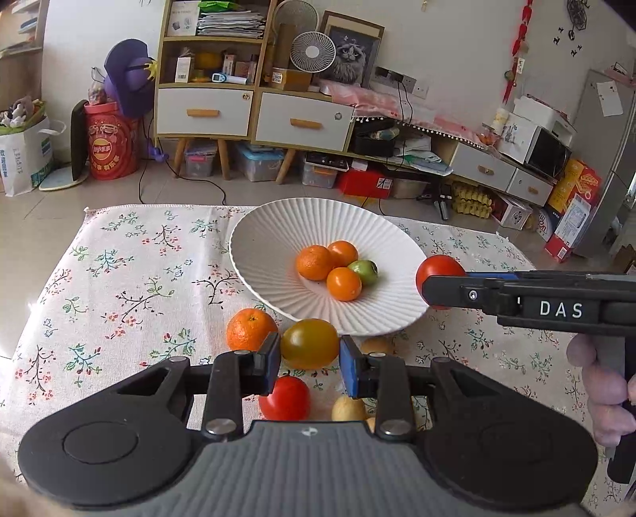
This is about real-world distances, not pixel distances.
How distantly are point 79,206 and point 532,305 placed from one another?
1240 mm

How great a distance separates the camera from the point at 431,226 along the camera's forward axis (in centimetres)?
46.8

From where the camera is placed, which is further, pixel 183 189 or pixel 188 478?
pixel 183 189

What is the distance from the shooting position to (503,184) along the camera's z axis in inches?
52.35

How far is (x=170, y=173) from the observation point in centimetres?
109.8

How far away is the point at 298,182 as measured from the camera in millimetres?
1253

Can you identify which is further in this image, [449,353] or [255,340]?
[449,353]

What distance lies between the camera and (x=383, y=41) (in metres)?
1.023

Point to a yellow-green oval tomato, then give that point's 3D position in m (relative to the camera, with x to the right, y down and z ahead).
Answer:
(309,343), at (0.000, 0.037, 0.151)

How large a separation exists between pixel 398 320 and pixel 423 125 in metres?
1.149

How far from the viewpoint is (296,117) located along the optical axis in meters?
0.994

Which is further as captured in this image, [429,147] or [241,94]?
[429,147]

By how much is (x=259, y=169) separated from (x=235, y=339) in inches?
41.85

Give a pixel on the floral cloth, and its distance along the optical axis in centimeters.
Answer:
(119,278), 25.7 centimeters

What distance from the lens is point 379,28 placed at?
37.76 inches

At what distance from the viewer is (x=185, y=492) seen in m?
0.036

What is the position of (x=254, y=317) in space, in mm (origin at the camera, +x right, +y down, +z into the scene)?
(-41, 34, 219)

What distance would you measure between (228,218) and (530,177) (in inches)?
69.20

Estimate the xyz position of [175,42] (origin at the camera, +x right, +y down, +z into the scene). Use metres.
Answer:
(-0.490, -0.840, 0.756)
